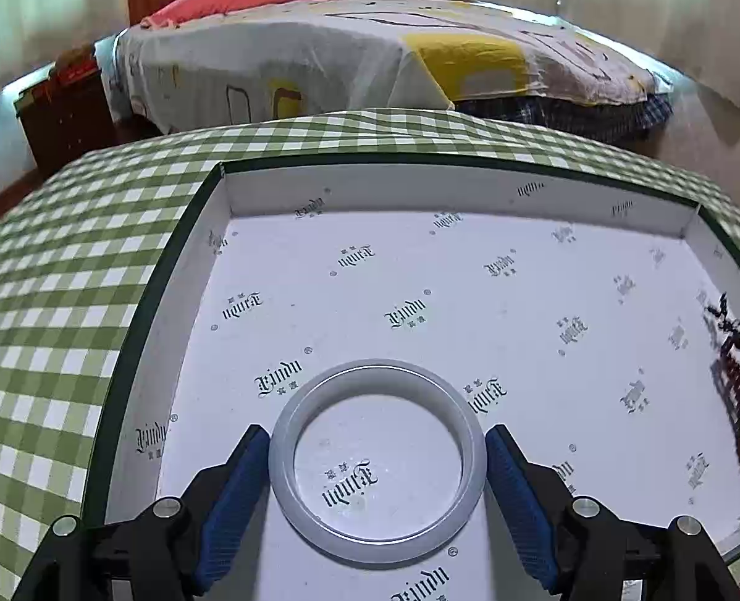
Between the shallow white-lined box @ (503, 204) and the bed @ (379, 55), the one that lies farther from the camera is the bed.
